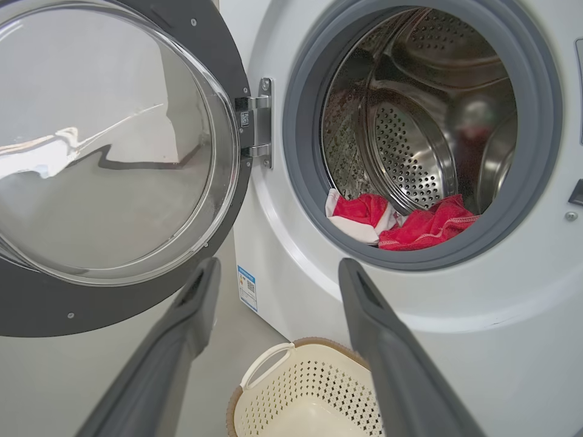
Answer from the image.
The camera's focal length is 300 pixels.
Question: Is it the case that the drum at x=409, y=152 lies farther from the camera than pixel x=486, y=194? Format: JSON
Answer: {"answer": true}

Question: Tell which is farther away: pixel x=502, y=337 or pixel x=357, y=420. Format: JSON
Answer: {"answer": "pixel x=357, y=420"}

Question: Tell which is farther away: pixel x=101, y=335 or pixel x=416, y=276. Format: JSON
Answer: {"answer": "pixel x=101, y=335"}

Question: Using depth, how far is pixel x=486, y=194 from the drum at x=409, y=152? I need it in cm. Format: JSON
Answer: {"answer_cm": 18.9}

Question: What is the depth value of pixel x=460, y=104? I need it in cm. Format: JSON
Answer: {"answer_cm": 63.3}

